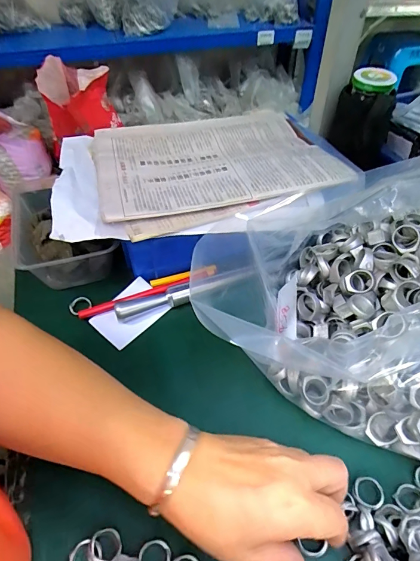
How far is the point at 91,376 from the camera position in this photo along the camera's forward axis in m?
0.266

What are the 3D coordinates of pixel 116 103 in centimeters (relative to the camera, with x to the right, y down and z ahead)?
(-48.2, -91.4, 189.8)

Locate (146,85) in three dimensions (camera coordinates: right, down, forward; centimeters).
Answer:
(-30.1, -92.8, 174.4)

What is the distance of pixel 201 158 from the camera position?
44.3cm

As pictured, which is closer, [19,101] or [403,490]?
[403,490]

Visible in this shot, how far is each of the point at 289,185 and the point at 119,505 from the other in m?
0.333

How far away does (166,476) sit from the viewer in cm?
21.9

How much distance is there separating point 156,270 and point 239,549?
11.86 inches

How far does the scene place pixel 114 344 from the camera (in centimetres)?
38.3

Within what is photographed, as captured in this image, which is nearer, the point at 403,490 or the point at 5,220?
the point at 403,490

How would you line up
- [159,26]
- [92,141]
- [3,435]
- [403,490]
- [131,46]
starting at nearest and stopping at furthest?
[3,435]
[403,490]
[92,141]
[159,26]
[131,46]

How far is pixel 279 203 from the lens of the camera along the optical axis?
39.0 centimetres

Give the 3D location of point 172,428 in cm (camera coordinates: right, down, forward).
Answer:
(-2.4, 9.7, 24.1)

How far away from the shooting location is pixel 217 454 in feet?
0.760

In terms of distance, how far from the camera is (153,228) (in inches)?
14.35

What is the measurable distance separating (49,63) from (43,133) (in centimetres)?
34.5

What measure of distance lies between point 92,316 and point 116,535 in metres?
0.206

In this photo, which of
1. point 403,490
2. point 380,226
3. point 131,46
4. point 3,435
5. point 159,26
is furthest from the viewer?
point 131,46

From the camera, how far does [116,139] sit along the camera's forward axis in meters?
0.465

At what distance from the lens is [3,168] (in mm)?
1609

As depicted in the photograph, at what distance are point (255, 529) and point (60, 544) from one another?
0.502ft

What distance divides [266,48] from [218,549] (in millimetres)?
1848

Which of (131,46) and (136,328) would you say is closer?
(136,328)
